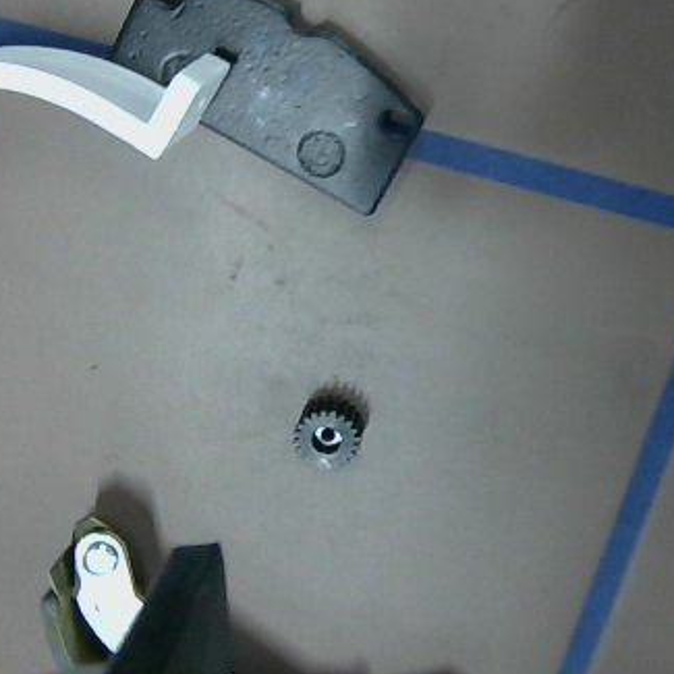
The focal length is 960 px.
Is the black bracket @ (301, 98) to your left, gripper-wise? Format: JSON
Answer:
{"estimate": true}
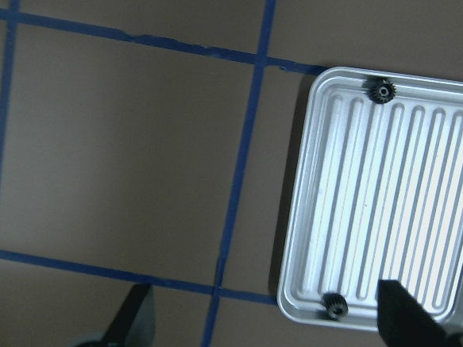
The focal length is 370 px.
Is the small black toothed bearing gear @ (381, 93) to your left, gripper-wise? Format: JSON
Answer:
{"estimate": false}
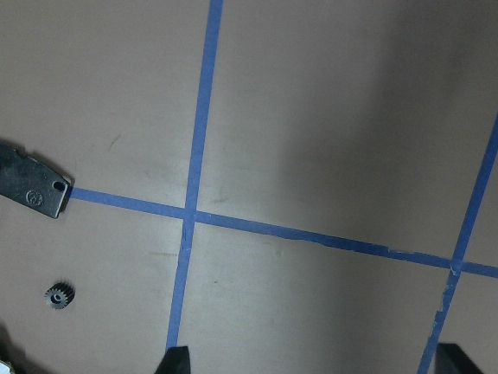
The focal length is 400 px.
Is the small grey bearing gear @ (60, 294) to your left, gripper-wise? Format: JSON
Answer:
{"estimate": true}
